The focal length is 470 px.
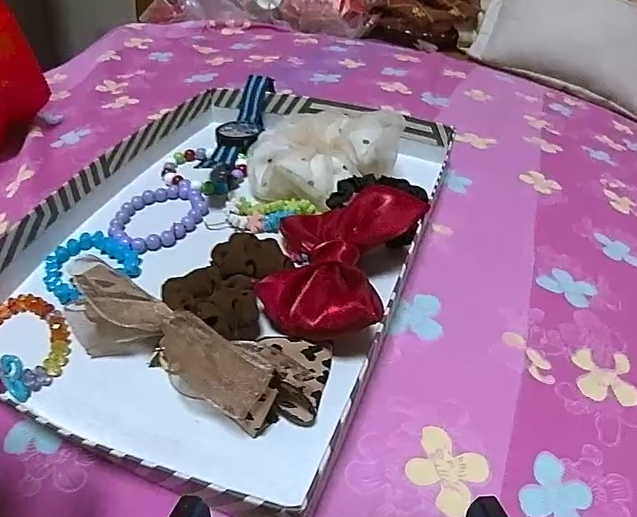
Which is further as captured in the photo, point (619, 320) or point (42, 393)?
point (619, 320)

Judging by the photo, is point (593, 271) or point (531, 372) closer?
point (531, 372)

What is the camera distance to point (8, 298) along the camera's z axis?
247 millimetres

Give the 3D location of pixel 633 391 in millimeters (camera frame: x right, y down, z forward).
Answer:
(178, 64, 215)

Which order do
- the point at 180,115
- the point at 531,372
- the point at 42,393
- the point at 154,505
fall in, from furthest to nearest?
the point at 180,115 > the point at 531,372 > the point at 42,393 > the point at 154,505

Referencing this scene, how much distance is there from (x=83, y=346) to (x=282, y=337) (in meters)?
0.104

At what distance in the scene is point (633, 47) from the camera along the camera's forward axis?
2.635 ft

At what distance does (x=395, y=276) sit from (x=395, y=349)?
53 mm

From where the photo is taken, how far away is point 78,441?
165mm

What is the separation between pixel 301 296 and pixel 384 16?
0.886 m

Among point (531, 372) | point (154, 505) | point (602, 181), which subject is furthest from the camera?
point (602, 181)

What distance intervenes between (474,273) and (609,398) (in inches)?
4.38

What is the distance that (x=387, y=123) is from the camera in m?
0.326

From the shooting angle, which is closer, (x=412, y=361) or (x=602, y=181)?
(x=412, y=361)

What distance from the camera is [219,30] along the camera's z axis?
80.0 centimetres

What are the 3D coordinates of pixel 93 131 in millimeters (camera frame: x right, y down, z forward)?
(-230, -146, 446)

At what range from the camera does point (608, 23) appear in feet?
2.671

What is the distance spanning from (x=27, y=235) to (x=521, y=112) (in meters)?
0.548

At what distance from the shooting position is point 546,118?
0.547 m

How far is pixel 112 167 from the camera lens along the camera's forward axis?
12.77 inches

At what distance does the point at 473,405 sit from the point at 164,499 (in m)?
0.145

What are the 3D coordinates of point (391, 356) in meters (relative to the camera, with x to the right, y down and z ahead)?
(0.036, 0.047, 0.226)

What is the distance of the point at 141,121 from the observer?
46.2cm
